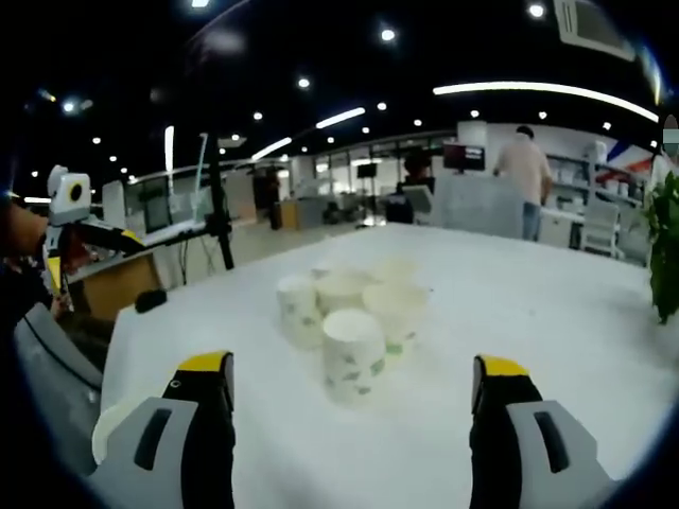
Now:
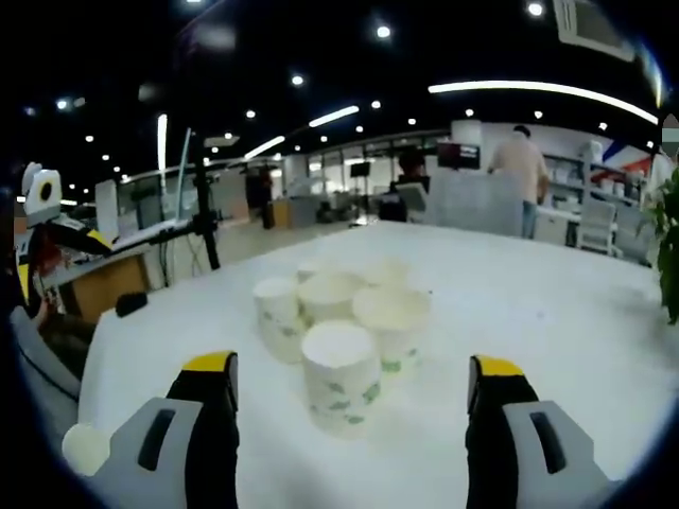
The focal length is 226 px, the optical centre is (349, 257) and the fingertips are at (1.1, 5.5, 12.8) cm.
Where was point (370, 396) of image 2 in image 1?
[377, 368]
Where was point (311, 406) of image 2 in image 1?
[327, 382]
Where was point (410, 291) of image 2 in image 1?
[413, 288]
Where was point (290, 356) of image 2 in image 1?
[308, 343]
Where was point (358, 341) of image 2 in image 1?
[367, 325]
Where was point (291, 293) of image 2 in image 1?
[309, 288]
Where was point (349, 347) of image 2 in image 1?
[361, 328]
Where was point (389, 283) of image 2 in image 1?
[395, 281]
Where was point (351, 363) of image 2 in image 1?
[362, 340]
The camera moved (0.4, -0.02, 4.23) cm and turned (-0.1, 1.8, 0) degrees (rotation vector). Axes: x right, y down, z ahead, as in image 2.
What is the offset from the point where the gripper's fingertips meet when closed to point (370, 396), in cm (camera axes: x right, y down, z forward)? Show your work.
In image 1: (377, 368)
Lens distortion: too large to triangulate
Depth: about 14.1 cm
Right of the camera: about 1.5 cm
Down from the camera: about 10.0 cm
From the fingertips = (right, down, depth) - fingertips = (1.5, 10.0, 14.1) - (1.1, 5.5, 12.8) = (0.4, 4.5, 1.3) cm
If I closed now, would that point be between the fingertips? no
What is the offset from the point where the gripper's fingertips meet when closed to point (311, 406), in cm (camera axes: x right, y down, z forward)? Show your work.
In image 1: (327, 382)
Lens distortion: too large to triangulate
Depth: about 14.9 cm
Right of the camera: about -3.0 cm
Down from the camera: about 11.8 cm
From the fingertips = (right, down, depth) - fingertips = (-3.0, 11.8, 14.9) - (1.1, 5.5, 12.8) = (-4.1, 6.3, 2.1) cm
If I closed now, would that point be between the fingertips? no
